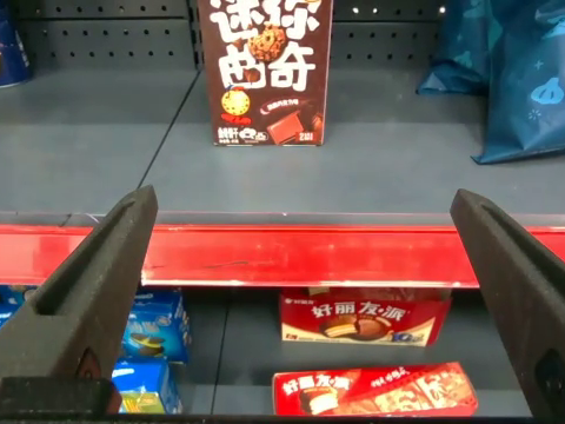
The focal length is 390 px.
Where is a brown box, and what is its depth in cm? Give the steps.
Position in the image: (266, 37)
Edges: (206, 73), (327, 73)
Apparent size = 327 − 206 = 121 px
Real size ≈ 9.4 cm
Depth = focal length × real size ÷ apparent size = 390 × 9.4 ÷ 121 = 30.3 cm
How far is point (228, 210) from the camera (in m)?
0.259
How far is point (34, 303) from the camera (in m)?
0.076
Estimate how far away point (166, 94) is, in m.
0.427
